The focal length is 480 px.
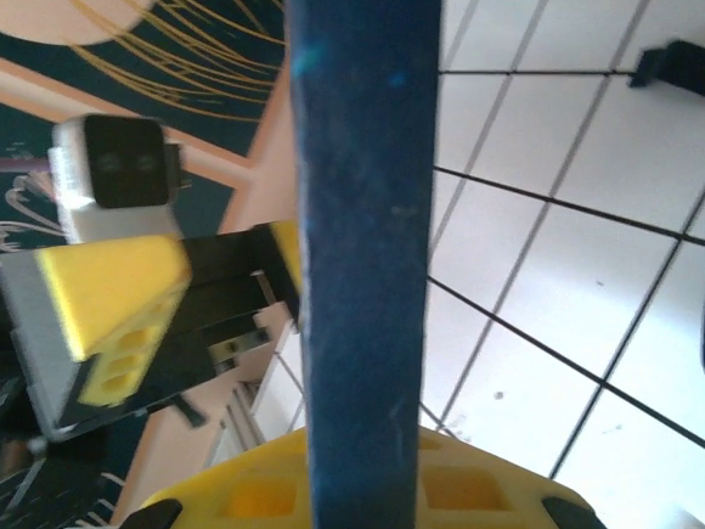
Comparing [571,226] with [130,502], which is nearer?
[571,226]

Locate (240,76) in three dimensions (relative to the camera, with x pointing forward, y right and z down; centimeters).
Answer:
(59.4, -14.0, -23.4)

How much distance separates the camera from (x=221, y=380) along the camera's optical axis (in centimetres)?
73.0

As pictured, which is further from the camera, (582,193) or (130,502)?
(130,502)

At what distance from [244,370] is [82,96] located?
1.413ft

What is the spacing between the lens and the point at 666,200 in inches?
11.77

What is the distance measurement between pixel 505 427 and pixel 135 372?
0.278 meters

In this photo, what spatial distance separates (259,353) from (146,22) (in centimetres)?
45.2

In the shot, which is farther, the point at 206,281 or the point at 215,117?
the point at 215,117

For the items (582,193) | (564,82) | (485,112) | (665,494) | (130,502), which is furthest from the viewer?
(130,502)

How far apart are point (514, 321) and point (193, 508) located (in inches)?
13.28

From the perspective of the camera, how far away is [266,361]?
69.2 cm

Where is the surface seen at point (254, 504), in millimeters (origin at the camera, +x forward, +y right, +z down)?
(71, -15, 36)

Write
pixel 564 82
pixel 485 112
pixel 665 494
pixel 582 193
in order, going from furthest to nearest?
1. pixel 485 112
2. pixel 564 82
3. pixel 582 193
4. pixel 665 494

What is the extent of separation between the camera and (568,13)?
0.399 m

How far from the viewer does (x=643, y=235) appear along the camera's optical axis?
0.305 m

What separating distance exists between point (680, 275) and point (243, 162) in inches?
19.79

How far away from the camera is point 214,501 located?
2.47 inches

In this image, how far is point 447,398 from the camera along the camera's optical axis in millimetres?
399

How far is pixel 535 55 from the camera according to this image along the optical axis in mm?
417

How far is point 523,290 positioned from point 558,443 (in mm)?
112

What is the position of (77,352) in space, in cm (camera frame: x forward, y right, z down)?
(12.9, -7.5, 2.4)

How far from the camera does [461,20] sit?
20.35 inches
